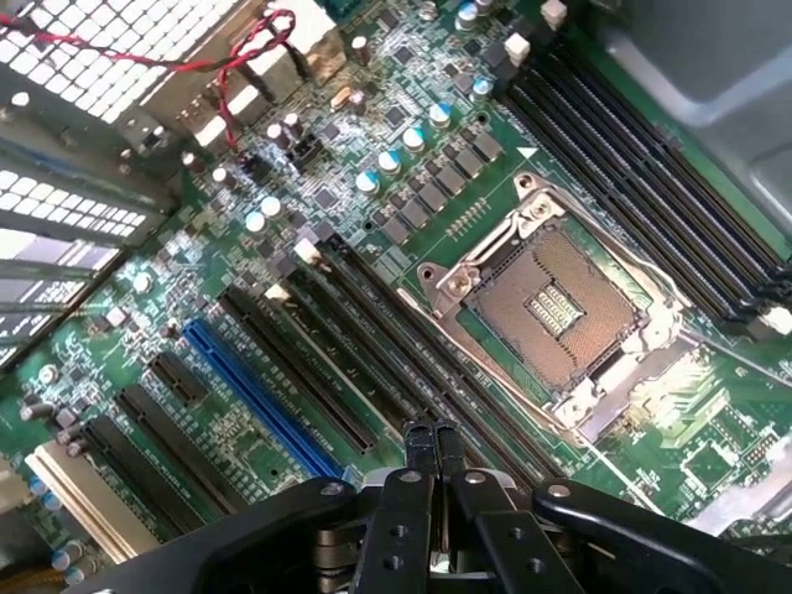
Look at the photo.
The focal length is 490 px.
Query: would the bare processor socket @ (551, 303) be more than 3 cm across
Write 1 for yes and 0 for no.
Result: 1
